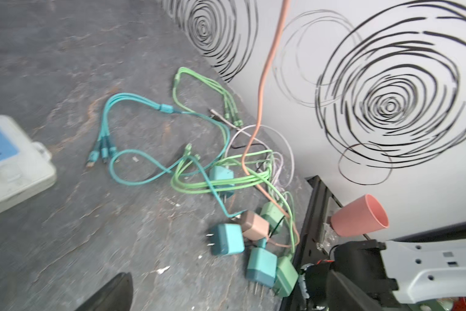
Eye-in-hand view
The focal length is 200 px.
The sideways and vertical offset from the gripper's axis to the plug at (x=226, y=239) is 2 mm to the left and 134 mm down.
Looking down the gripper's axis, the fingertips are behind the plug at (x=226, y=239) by 156 mm.
